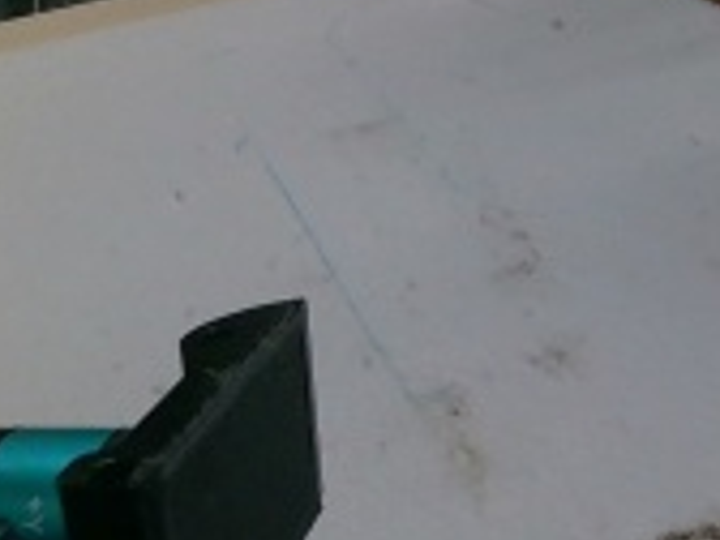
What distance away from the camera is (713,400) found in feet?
0.814

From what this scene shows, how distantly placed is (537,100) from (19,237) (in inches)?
7.63

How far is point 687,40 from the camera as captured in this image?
390mm

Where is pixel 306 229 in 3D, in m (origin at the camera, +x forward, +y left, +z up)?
(0.327, 0.017, 0.014)

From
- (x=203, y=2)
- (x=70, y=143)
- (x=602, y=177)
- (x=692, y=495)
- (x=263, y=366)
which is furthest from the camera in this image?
(x=203, y=2)

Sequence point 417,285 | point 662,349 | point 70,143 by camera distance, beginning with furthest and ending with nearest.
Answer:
point 70,143 > point 417,285 > point 662,349

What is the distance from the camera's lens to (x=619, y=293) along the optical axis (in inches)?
11.18

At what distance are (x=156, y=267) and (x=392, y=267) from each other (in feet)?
0.253

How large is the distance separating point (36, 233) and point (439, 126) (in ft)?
0.480

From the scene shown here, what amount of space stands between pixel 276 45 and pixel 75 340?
17.6 cm

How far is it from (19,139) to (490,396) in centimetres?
22.5

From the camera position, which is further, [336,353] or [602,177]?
[602,177]

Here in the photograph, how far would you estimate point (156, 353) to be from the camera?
292 millimetres

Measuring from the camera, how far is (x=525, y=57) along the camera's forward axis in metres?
0.392

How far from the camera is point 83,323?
0.306m

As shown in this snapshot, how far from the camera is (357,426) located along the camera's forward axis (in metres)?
0.260

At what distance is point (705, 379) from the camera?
254 millimetres

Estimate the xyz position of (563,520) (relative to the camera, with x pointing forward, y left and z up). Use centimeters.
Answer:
(22.8, -5.1, -6.3)

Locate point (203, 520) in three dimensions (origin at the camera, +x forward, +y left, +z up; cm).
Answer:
(7.7, 1.2, -2.0)

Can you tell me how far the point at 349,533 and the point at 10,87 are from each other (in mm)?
266

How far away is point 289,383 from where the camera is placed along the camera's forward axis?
96mm

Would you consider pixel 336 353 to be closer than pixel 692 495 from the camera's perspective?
No

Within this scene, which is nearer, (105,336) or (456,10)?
(105,336)
